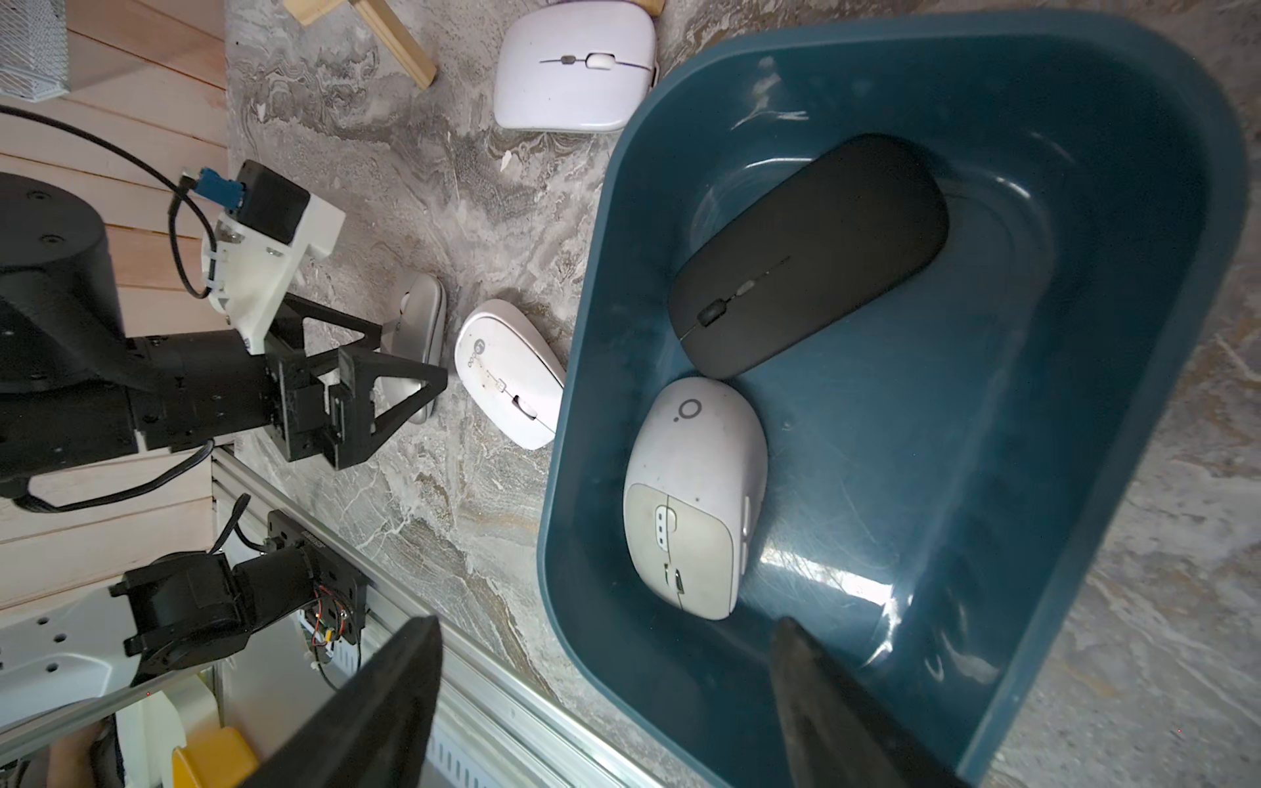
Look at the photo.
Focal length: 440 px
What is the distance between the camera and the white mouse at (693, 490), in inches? roughly 7.6 in
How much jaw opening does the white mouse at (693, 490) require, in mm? roughly 63 mm
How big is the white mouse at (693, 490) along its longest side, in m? roughly 0.104 m
